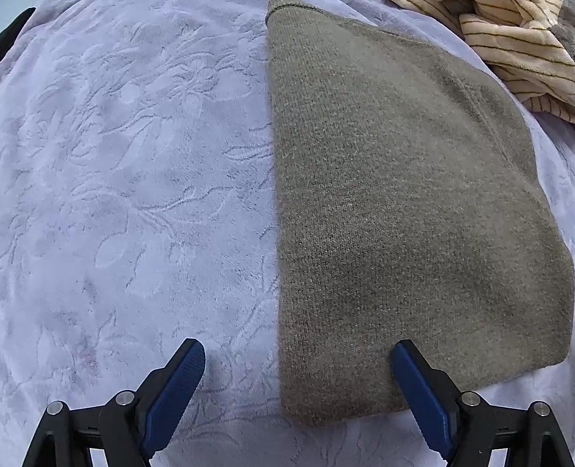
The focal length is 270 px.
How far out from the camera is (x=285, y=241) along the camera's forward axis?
14.1 cm

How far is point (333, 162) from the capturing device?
0.145 m

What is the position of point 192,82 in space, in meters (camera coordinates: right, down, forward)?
(-0.073, -0.119, 0.179)

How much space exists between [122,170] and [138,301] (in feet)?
0.295

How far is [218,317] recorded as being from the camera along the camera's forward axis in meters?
0.135

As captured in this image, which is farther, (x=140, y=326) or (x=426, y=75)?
(x=426, y=75)

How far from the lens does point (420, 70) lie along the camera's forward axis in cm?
16.8

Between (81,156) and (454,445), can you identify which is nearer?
(454,445)

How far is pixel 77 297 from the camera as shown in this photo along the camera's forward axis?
0.435ft

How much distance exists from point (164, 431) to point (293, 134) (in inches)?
6.08

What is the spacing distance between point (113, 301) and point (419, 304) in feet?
0.569

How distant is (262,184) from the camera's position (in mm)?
158

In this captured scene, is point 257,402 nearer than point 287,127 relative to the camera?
Yes

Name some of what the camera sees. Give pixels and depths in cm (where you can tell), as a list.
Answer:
- cream striped garment (517, 42)
- olive-brown knit sweater (406, 197): 13.8 cm
- lavender blanket (119, 188): 15.4 cm

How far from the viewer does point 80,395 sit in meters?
0.114

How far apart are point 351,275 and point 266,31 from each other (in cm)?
22.1

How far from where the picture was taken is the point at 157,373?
0.079 m

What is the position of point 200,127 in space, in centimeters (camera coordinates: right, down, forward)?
(-5.8, -7.3, 16.8)
